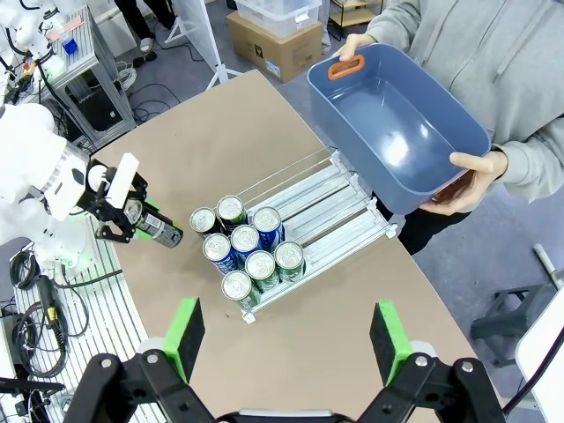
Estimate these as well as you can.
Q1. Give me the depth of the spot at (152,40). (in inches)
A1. 93.1 in.

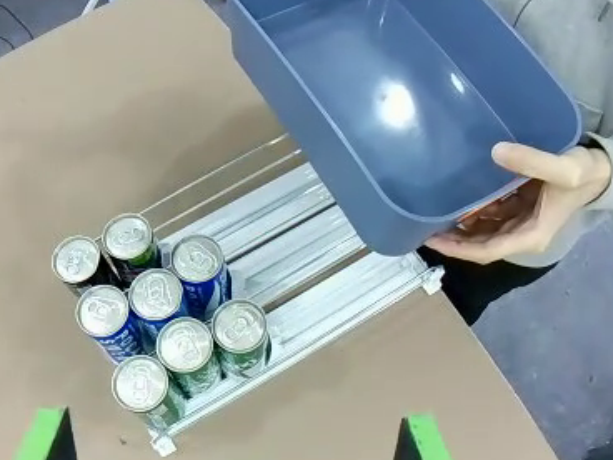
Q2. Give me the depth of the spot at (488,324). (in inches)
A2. 64.9 in.

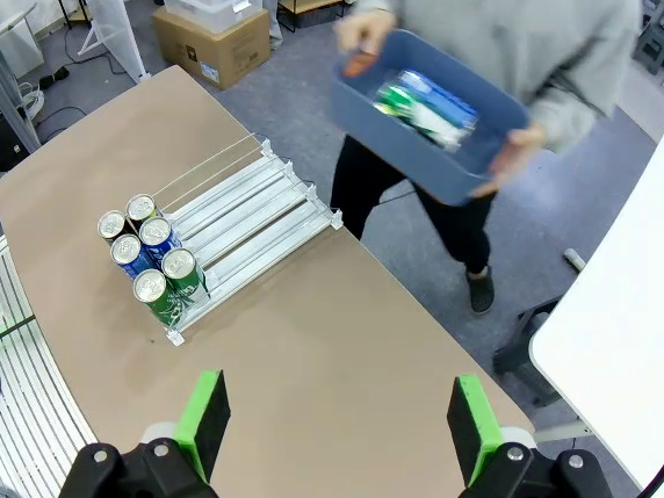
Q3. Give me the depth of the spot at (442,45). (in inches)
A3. 25.6 in.

